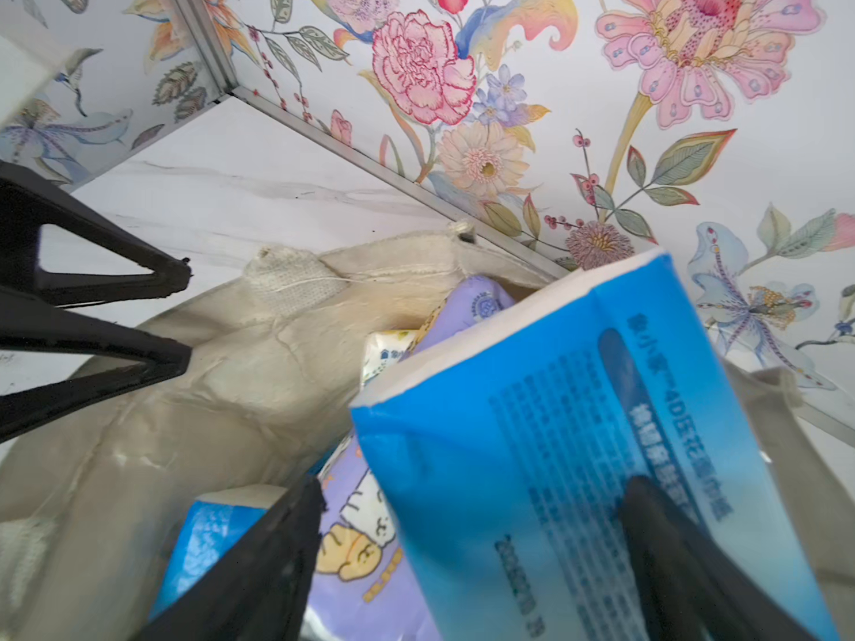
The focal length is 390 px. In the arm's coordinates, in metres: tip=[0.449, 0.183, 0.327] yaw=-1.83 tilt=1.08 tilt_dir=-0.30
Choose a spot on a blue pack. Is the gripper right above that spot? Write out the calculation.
Blue pack: pixel (529, 430)
Going straight down, the gripper lands at: (474, 502)
Gap right in the picture ≈ 0.010 m
Gap up in the picture ≈ 0.012 m
Picture right, in the arm's axes = (cos(yaw), sin(yaw)) = (cos(-1.83), sin(-1.83)) = (-0.256, -0.967)
Picture up, in the arm's axes = (-sin(yaw), cos(yaw)) = (0.967, -0.256)
Move = gap right · picture right + gap up · picture up = 0.010 · (-0.256, -0.967) + 0.012 · (0.967, -0.256) = (0.009, -0.013) m
Goal = tip + move = (0.449, 0.183) + (0.009, -0.013) = (0.458, 0.170) m
Distance to move = √(0.009² + (-0.013)²) = 0.016 m
Lined up (within 0.02 m)? 0.016 < 0.02, so yes
